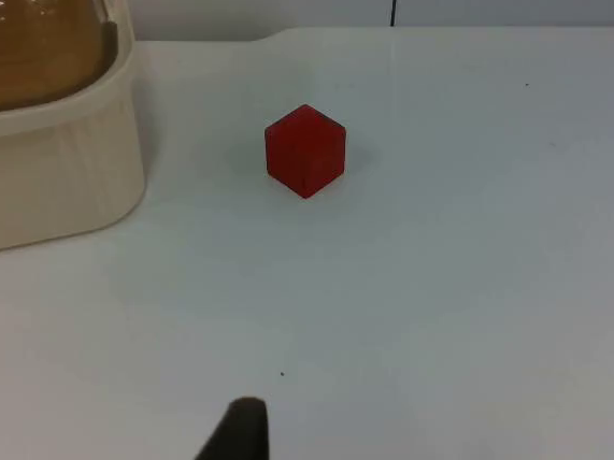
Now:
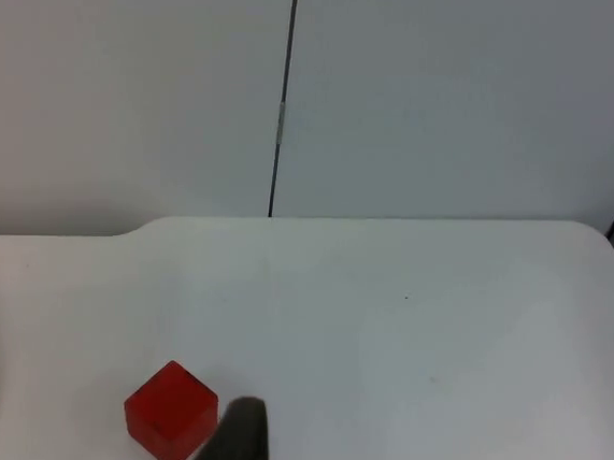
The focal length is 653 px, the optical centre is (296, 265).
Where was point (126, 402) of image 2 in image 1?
[266, 132]
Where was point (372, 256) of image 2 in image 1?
[494, 54]
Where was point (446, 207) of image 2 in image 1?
[571, 10]
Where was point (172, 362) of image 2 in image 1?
[305, 105]
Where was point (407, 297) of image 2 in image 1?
[528, 84]
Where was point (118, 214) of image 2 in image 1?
[255, 24]
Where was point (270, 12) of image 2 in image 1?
out of view
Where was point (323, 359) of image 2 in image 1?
[443, 128]
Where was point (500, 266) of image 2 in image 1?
out of view
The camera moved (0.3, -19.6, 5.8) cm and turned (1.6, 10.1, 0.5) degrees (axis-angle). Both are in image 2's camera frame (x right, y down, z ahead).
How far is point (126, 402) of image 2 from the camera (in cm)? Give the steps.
In image 1: (266, 132)
Lens distortion: small
With the camera's turn undone = (266, 132) rotated by (-1.6, -10.1, -0.5) degrees = (148, 149)
Parallax in y = 149 - 402 = -253 px
Pixels from centre = 149 - 265 = -116 px
Depth = (focal length · move down - pixels from centre · move ahead) / parallax = (653 · (-19.6) - (-116) · 5.8) / (-253) = (-12798.8 - (-672.8)) / (-253) = -12126 / (-253) = 47.9 cm
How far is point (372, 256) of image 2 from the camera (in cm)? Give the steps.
In image 1: (494, 54)
Lens distortion: small
With the camera's turn undone = (494, 54) rotated by (-1.6, -10.1, -0.5) degrees = (371, 80)
Parallax in y = 80 - 256 = -176 px
Pixels from centre = 80 - 265 = -185 px
Depth = (focal length · move down - pixels from centre · move ahead) / parallax = (653 · (-19.6) - (-185) · 5.8) / (-176) = (-12798.8 - (-1073)) / (-176) = -11725.8 / (-176) = 66.6 cm
